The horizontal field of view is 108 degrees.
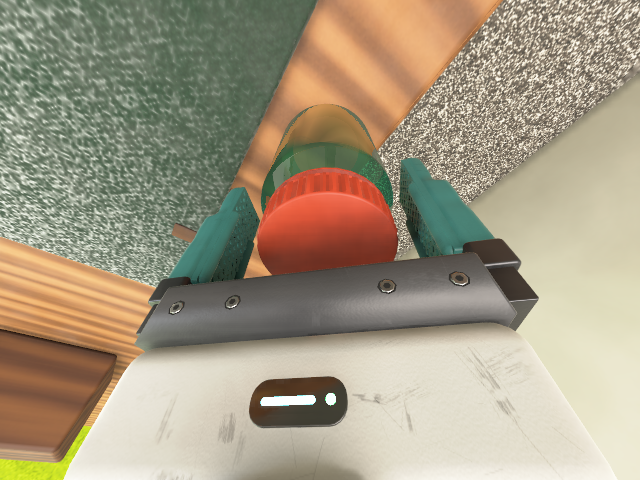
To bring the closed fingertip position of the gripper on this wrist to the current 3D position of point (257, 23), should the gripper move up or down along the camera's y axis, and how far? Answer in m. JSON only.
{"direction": "up", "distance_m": 0.110}

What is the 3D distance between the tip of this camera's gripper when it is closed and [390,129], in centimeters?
10.0

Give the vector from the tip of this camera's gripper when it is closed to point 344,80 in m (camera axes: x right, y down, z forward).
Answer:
(0.016, -0.091, 0.027)

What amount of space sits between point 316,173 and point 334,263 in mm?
45

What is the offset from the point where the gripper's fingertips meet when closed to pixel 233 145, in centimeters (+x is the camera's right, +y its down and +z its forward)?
(-7.7, -5.2, 5.2)

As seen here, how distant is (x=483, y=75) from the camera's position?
0.762 meters

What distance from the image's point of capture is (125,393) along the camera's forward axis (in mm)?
52

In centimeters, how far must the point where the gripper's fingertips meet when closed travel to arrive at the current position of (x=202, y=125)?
12.4

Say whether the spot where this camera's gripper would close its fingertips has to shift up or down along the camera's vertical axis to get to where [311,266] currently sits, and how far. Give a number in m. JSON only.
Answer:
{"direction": "down", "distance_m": 0.044}

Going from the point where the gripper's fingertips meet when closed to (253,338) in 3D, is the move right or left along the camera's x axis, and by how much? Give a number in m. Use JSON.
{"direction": "left", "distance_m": 0.019}

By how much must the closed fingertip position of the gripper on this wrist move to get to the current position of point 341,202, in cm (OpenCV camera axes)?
(0.7, 1.5, -5.6)

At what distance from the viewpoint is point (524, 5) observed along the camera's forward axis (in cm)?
65.6

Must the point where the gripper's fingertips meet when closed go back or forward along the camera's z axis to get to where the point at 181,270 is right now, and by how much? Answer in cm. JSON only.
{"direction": "back", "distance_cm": 5.4}

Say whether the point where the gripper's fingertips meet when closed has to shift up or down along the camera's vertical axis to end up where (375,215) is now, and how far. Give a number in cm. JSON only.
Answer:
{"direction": "down", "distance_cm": 2.0}

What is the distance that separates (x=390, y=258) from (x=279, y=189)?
6.4 centimetres

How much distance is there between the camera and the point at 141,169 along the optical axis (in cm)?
21.8

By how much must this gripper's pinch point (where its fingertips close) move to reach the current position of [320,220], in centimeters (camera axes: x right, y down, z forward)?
(-0.2, 2.2, -5.0)

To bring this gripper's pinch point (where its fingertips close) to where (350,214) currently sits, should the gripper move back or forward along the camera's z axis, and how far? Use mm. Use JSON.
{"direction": "back", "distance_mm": 52}

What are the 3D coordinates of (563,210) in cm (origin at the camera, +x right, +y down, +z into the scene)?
(79.0, -9.6, 76.1)

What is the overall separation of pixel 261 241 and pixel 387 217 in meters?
0.058
